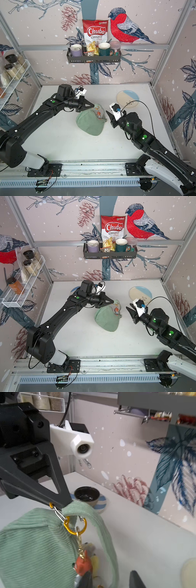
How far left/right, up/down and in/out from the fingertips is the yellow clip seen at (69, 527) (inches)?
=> 1.8 inches left; 0.1 inches up; 2.1 inches forward
